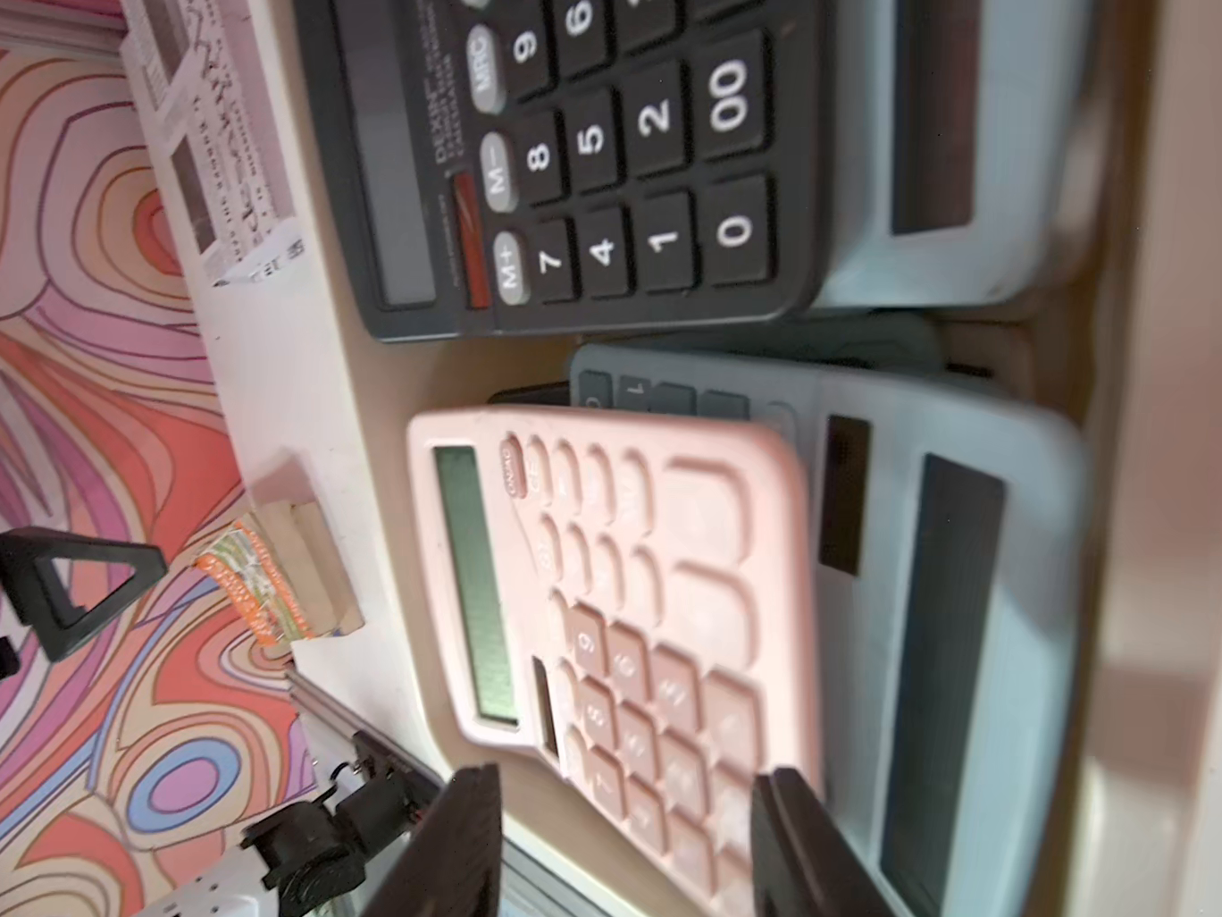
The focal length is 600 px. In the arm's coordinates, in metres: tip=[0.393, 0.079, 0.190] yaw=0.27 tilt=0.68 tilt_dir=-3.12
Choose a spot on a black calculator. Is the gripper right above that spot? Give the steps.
Black calculator: at (598, 113)
Where the gripper would land: (782, 651)
Error right in the image ≈ -0.052 m
Error up in the image ≈ 0.106 m
Image right, in the arm's axes = (cos(yaw), sin(yaw)) = (cos(0.27), sin(0.27)) = (0.964, 0.267)
Image up, in the arm's axes = (-sin(yaw), cos(yaw)) = (-0.267, 0.964)
Move = error right × image right + error up × image up = -0.052 × (0.964, 0.267) + 0.106 × (-0.267, 0.964) = (-0.078, 0.088) m
New position = tip + move = (0.393, 0.079) + (-0.078, 0.088) = (0.315, 0.167) m
Distance to move = √((-0.078)² + 0.088²) = 0.118 m
Lined up (within 0.02 m)? 0.118 ≥ 0.02, so no
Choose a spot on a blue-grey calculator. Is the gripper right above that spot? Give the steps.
Blue-grey calculator: at (951, 621)
Where the gripper would land: (782, 651)
Error right in the image ≈ 0.029 m
Error up in the image ≈ 0.012 m
Image right, in the arm's axes = (cos(yaw), sin(yaw)) = (cos(0.27), sin(0.27)) = (0.964, 0.267)
Image up, in the arm's axes = (-sin(yaw), cos(yaw)) = (-0.267, 0.964)
Move = error right × image right + error up × image up = 0.029 × (0.964, 0.267) + 0.012 × (-0.267, 0.964) = (0.025, 0.019) m
New position = tip + move = (0.393, 0.079) + (0.025, 0.019) = (0.418, 0.098) m
Distance to move = √(0.025² + 0.019²) = 0.031 m
Lined up (within 0.02 m)? 0.031 ≥ 0.02, so no
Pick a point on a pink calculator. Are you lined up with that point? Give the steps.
Pink calculator: at (644, 596)
Where the gripper would land: (782, 651)
Error right in the image ≈ -0.040 m
Error up in the image ≈ -0.002 m
Image right, in the arm's axes = (cos(yaw), sin(yaw)) = (cos(0.27), sin(0.27)) = (0.964, 0.267)
Image up, in the arm's axes = (-sin(yaw), cos(yaw)) = (-0.267, 0.964)
Move = error right × image right + error up × image up = -0.040 × (0.964, 0.267) + (-0.002) × (-0.267, 0.964) = (-0.038, -0.013) m
New position = tip + move = (0.393, 0.079) + (-0.038, -0.013) = (0.355, 0.066) m
Distance to move = √((-0.038)² + (-0.013)²) = 0.040 m
Lined up (within 0.02 m)? 0.040 ≥ 0.02, so no
